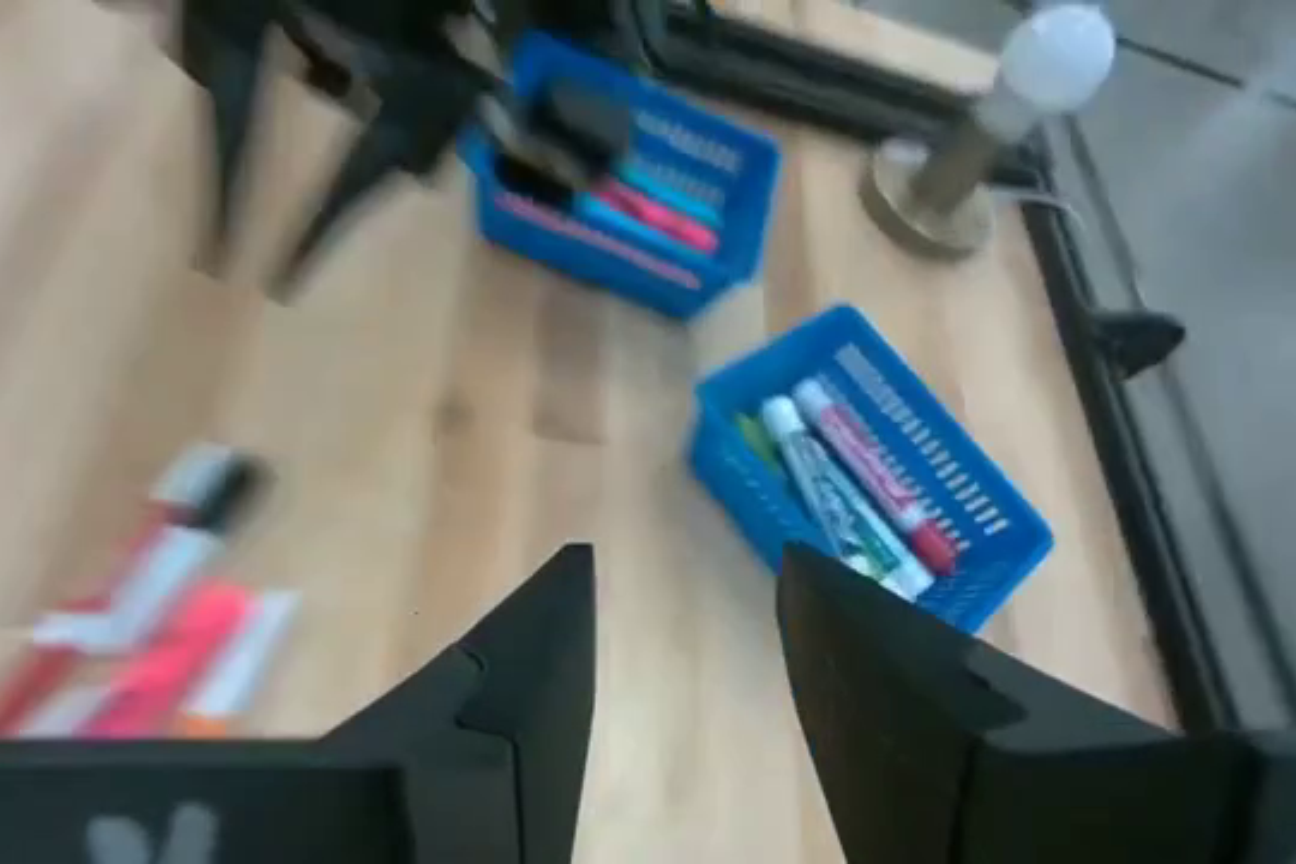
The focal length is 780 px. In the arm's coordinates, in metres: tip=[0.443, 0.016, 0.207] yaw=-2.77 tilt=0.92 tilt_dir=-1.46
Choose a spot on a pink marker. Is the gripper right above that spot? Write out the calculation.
Pink marker: at (831, 416)
Where the gripper would land: (451, 760)
Offset right in the picture ≈ 0.176 m
Offset up in the picture ≈ 0.172 m
Picture right, in the arm's axes = (cos(yaw), sin(yaw)) = (cos(-2.77), sin(-2.77)) = (-0.932, -0.363)
Picture up, in the arm's axes = (-sin(yaw), cos(yaw)) = (0.363, -0.932)
Move = offset right * picture right + offset up * picture up = 0.176 * (-0.932, -0.363) + 0.172 * (0.363, -0.932) = (-0.102, -0.224) m
Target = tip + move = (0.443, 0.016) + (-0.102, -0.224) = (0.341, -0.208) m
Distance to move = sqrt((-0.102)^2 + (-0.224)^2) = 0.246 m
Lined up (within 0.02 m)? 0.246 >= 0.02, so no
